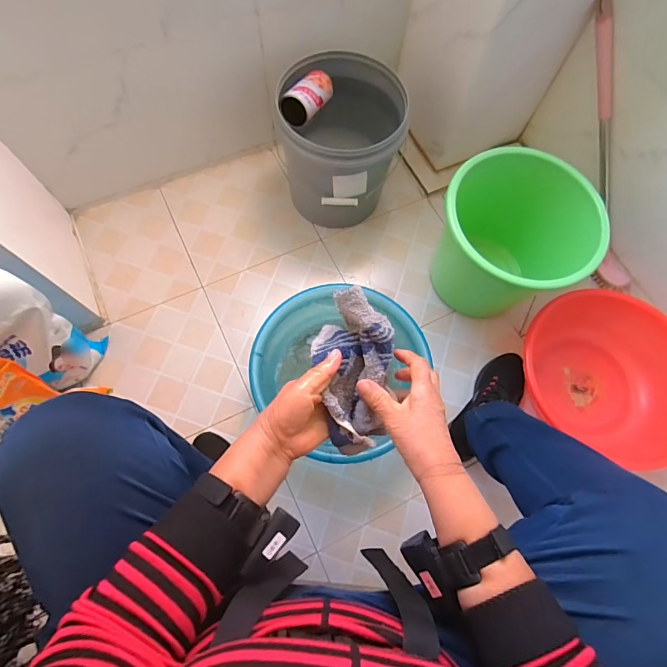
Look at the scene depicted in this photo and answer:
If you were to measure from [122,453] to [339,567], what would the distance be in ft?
1.655

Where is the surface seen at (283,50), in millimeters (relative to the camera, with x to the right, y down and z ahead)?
(-116, -654, 919)

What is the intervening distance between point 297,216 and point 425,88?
403mm

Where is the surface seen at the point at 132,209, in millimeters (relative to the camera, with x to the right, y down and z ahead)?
(-477, -294, 944)

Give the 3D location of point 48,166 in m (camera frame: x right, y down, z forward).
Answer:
(-0.565, -0.332, 0.790)

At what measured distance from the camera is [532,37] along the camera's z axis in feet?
2.453

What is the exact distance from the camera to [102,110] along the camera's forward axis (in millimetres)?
748

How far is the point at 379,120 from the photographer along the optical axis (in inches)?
33.12

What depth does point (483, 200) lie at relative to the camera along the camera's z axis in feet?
2.858

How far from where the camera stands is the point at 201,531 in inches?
13.84

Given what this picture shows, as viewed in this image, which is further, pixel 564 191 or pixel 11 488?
pixel 564 191

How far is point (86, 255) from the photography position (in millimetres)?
898

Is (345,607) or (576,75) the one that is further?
(576,75)

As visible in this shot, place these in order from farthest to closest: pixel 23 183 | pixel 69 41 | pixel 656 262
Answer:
pixel 656 262 > pixel 23 183 > pixel 69 41

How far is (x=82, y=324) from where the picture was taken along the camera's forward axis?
82.0 cm

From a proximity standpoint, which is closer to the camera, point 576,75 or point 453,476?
point 453,476

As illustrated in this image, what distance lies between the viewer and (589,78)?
2.544 ft

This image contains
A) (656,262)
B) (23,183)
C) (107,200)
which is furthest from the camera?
(107,200)

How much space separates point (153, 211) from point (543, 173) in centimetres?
84.3

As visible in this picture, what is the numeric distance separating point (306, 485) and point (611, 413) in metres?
0.646

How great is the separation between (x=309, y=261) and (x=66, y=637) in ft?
2.511

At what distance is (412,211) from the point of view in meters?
0.975

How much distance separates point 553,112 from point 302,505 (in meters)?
0.996
